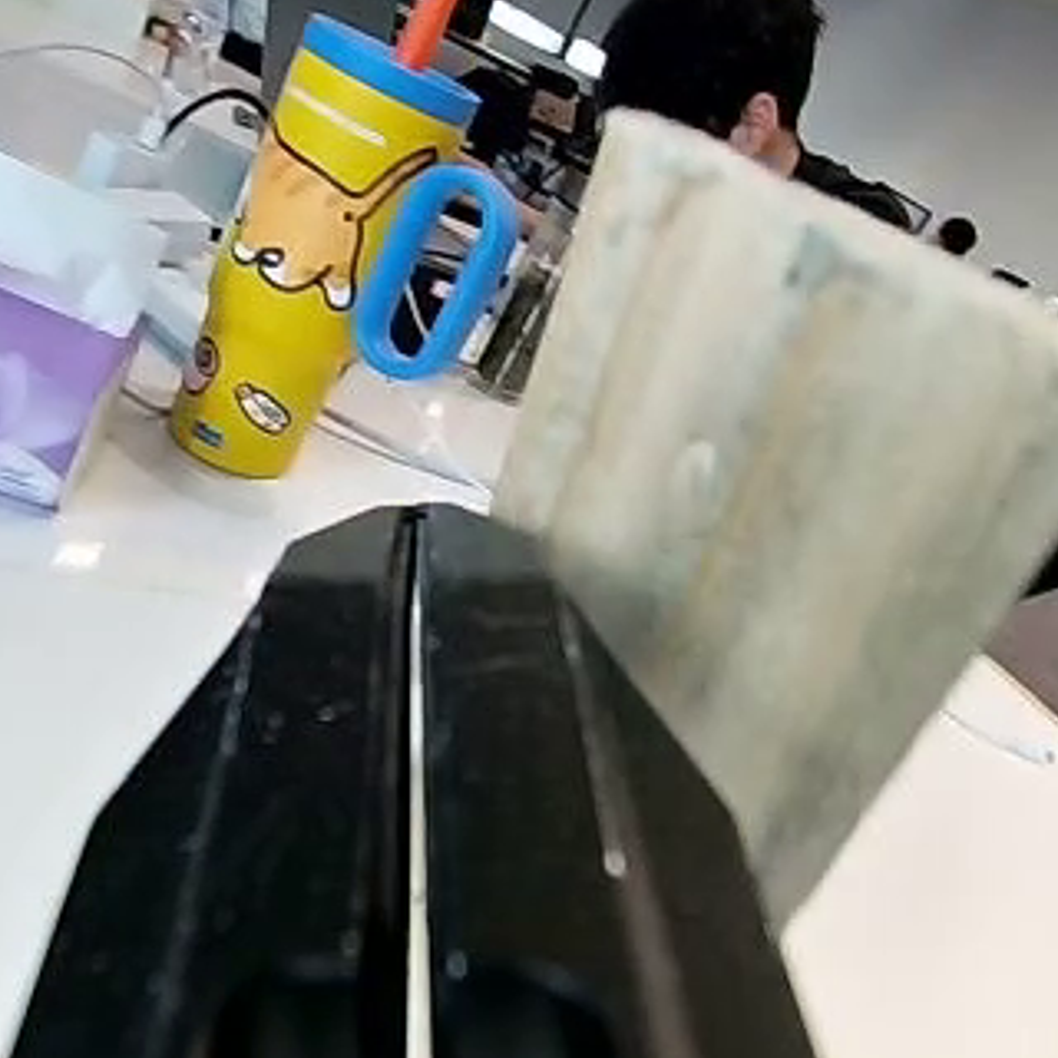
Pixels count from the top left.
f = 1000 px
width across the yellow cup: 0.115 metres
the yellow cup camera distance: 0.419 metres
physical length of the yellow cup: 0.201 metres
